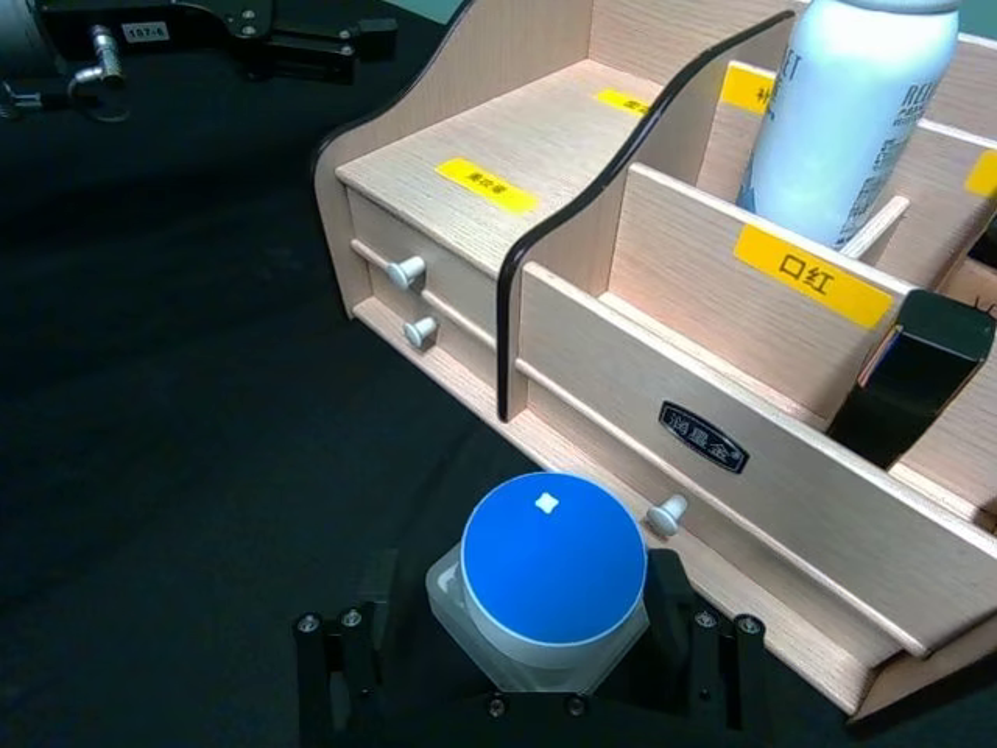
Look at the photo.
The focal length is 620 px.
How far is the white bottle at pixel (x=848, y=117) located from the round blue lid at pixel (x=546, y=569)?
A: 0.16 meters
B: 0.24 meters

A

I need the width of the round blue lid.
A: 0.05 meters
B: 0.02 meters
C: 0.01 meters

A

